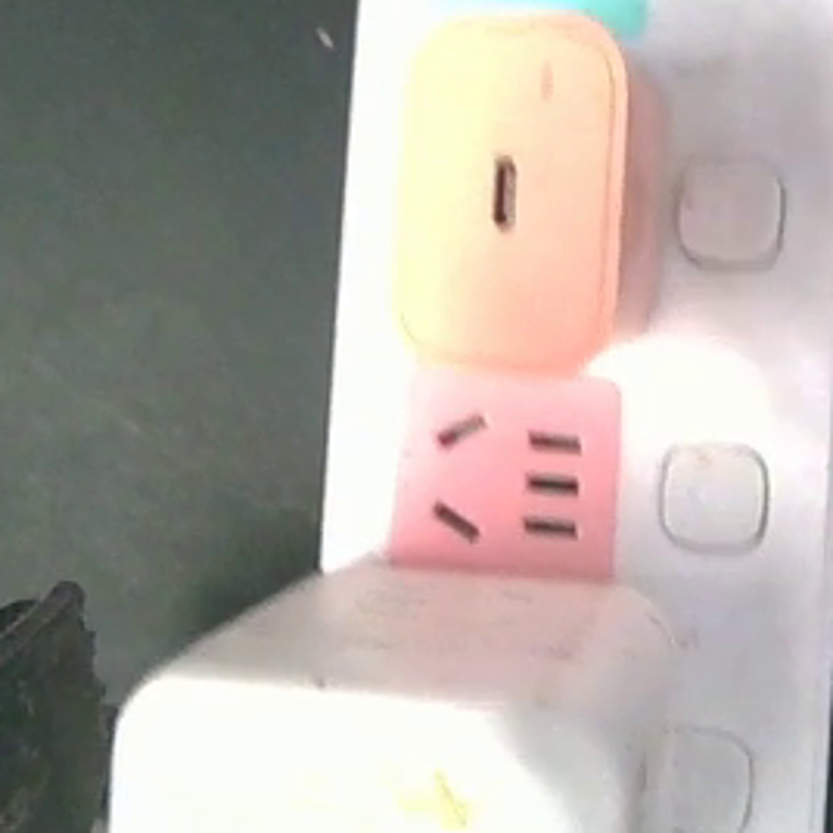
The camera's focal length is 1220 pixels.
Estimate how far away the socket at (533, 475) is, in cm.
18.6
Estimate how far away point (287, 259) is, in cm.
22.0
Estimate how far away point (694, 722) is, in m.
0.178
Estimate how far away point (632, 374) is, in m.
0.182
